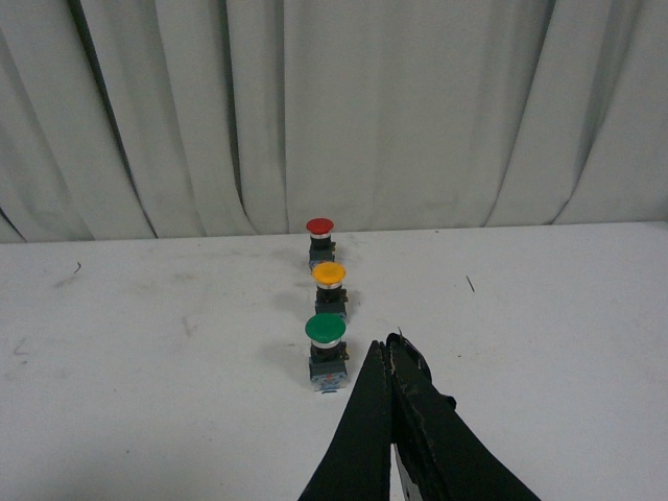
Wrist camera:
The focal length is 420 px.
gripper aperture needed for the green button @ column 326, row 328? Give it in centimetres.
3.8 centimetres
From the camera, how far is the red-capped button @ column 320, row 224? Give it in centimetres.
57.3 centimetres
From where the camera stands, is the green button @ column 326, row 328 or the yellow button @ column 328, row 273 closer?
The green button
